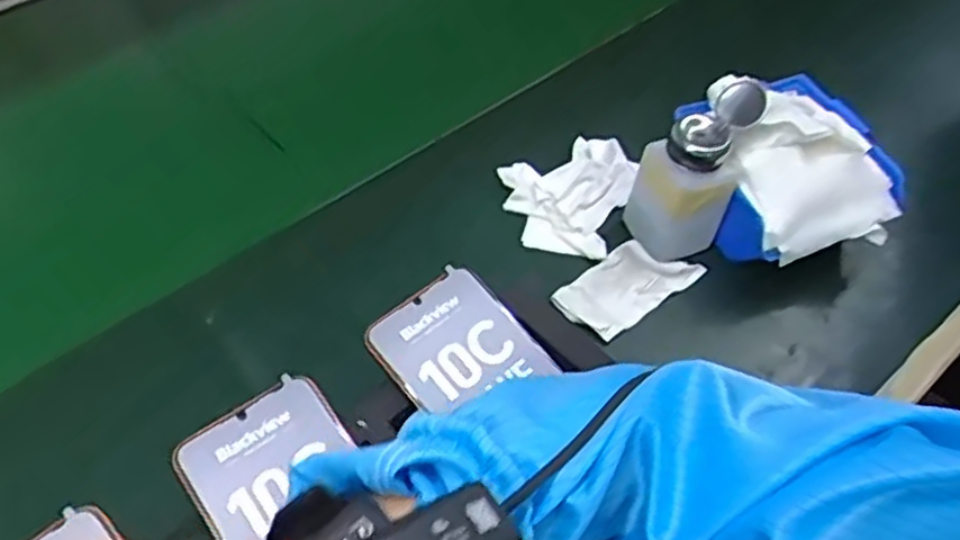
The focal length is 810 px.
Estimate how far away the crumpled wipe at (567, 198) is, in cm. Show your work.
Edge pixels: (496, 170), (637, 170)
Actual span ≈ 10.8 cm
Apparent span = 637 - 496 = 141 px
Depth = focal length * actual span / apparent span = 810 * 10.8 / 141 = 62.0 cm
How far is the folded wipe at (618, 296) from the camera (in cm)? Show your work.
Edge pixels: (551, 299), (706, 269)
Actual span ≈ 11.2 cm
Apparent span = sqrt((706 - 551)^2 + (299 - 269)^2) = 158 px
Depth = focal length * actual span / apparent span = 810 * 11.2 / 158 = 57.4 cm
